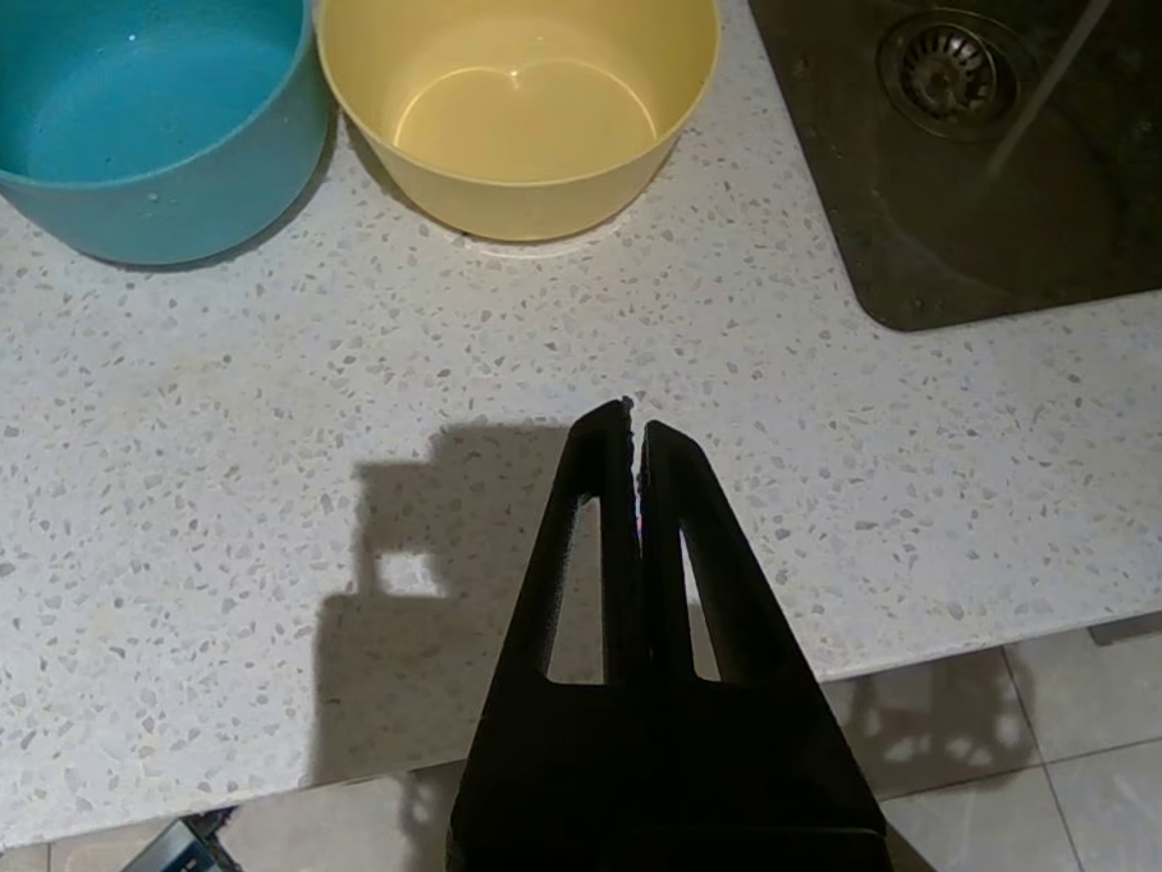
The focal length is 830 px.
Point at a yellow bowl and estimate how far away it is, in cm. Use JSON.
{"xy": [518, 100], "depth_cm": 30.1}
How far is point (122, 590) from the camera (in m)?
0.242
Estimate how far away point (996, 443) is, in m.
0.260
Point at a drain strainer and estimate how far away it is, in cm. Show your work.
Location: (950, 53)
Edges: (878, 59), (1018, 88)
Size in pixels = √((1018 - 878)² + (88 - 59)²) = 143 px
Real size ≈ 5.3 cm
Depth = focal length × real size / size in pixels = 830 × 5.3 / 143 = 30.8 cm
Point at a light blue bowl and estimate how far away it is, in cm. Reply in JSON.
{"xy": [131, 110], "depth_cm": 29.7}
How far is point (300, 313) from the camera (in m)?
0.274
